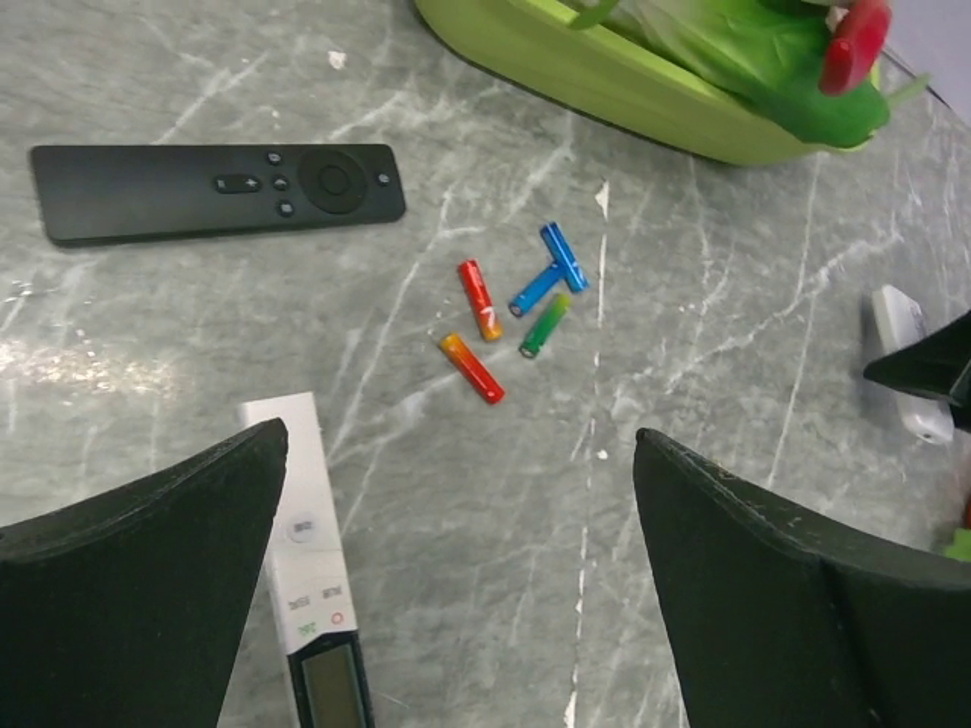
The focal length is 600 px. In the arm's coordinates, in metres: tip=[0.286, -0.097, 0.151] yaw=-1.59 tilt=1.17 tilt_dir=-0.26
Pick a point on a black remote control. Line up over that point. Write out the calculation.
Black remote control: pixel (102, 193)
Spot straight below the gripper: (332, 462)
Gap right in the image: about -0.097 m
Gap up in the image: about 0.102 m
Image right, in the arm's axes = (cos(yaw), sin(yaw)) = (cos(-1.59), sin(-1.59)) = (-0.019, -1.000)
Image up, in the arm's axes = (-sin(yaw), cos(yaw)) = (1.000, -0.019)
Move = gap right * image right + gap up * image up = -0.097 * (-0.019, -1.000) + 0.102 * (1.000, -0.019) = (0.104, 0.095) m
New position = tip + move = (0.286, -0.097) + (0.104, 0.095) = (0.390, -0.002) m
Length of the move = sqrt(0.104^2 + 0.095^2) = 0.141 m
Lined up before moving (within 0.02 m)? 0.141 >= 0.02, so no
